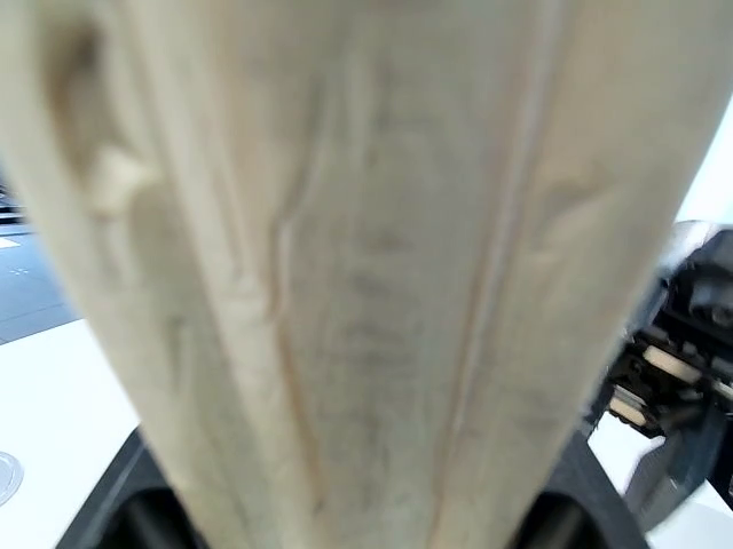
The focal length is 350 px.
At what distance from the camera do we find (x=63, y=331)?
363 millimetres

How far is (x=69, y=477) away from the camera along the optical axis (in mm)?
225

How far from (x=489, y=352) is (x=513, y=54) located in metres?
0.036

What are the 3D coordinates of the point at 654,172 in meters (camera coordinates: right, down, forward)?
(0.034, -0.015, 0.041)

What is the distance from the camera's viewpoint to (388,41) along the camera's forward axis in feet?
0.121

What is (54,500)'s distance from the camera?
0.689 feet

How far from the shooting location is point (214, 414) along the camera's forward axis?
51mm

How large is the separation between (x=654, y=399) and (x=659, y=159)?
0.461 feet

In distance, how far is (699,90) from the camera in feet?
0.123

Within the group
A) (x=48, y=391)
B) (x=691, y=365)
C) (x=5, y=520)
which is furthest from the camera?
(x=48, y=391)

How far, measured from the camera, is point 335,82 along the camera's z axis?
0.038 m

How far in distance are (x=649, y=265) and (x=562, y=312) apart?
0.012m

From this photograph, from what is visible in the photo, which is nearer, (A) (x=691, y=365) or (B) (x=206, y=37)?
(B) (x=206, y=37)

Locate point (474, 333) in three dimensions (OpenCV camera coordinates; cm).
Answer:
(1.5, 0.5, 4.7)

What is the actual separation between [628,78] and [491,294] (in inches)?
1.09

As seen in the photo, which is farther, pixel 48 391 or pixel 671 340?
pixel 48 391

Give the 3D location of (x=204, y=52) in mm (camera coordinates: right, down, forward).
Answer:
(-18, -27, 38)

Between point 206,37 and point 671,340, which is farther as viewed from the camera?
point 671,340

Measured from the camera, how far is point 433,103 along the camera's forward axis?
0.039 m

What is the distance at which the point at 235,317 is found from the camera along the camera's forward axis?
4.7cm

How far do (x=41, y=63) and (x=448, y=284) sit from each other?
2.07 inches

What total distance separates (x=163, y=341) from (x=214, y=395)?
1.0 centimetres

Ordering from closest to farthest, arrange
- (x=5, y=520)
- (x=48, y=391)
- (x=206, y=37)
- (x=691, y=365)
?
(x=206, y=37)
(x=691, y=365)
(x=5, y=520)
(x=48, y=391)
